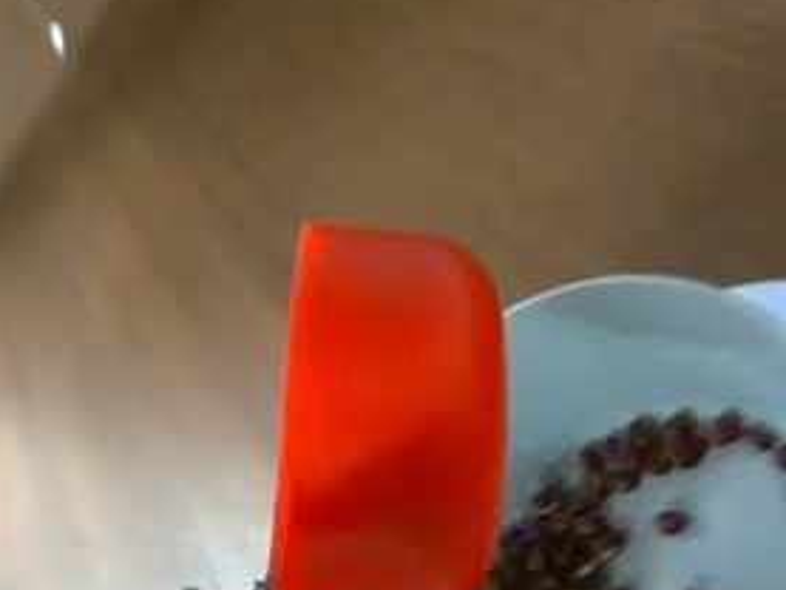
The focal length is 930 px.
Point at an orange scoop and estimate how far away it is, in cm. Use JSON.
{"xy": [393, 370], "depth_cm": 11.0}
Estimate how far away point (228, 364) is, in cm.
46.0
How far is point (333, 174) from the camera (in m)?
0.455
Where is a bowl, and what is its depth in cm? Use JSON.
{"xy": [625, 347], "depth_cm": 20.5}
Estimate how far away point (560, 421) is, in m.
0.225
